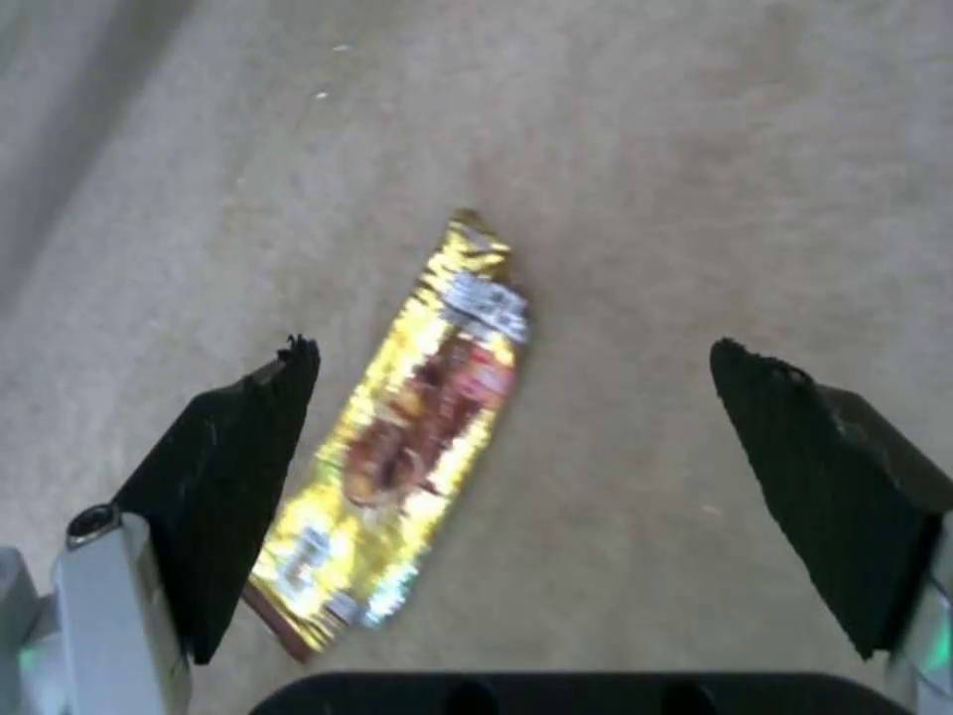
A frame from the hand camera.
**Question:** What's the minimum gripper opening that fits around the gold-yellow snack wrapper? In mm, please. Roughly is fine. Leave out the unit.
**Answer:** 76

